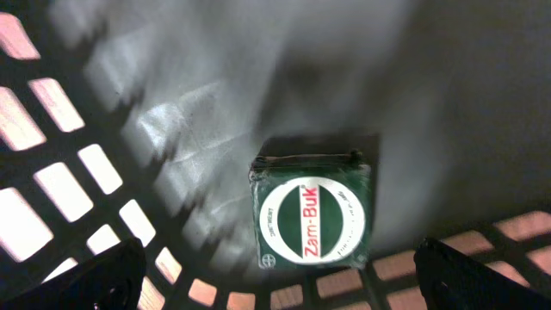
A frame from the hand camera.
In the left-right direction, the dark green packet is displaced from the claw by 0.018 m to the right.
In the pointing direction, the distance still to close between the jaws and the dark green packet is 0.049 m.
